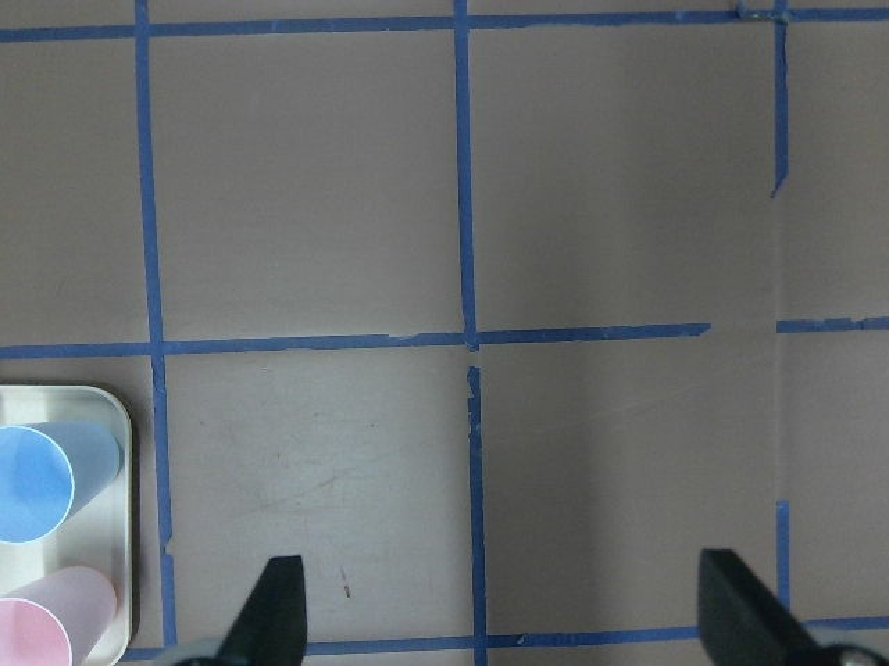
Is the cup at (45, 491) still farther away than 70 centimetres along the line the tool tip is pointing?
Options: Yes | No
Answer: No
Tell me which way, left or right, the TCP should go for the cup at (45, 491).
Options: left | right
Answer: left
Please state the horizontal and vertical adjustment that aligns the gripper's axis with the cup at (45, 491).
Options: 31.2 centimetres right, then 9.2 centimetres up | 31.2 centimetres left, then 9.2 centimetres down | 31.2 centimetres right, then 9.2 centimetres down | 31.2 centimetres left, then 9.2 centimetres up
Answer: 31.2 centimetres left, then 9.2 centimetres down
